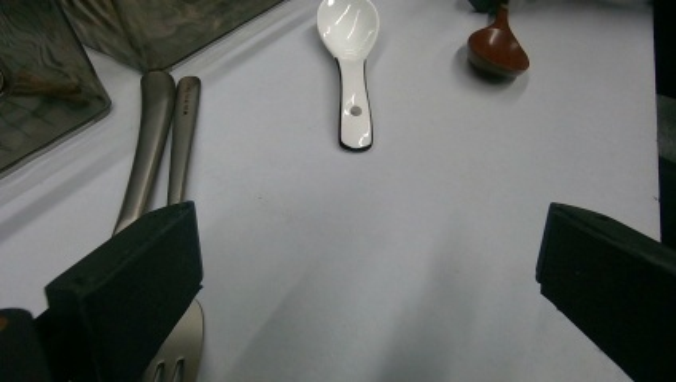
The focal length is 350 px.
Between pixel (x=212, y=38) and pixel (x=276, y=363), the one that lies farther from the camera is pixel (x=212, y=38).
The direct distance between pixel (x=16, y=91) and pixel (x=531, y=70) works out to 11.3 inches.
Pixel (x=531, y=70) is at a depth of 9.4 inches.
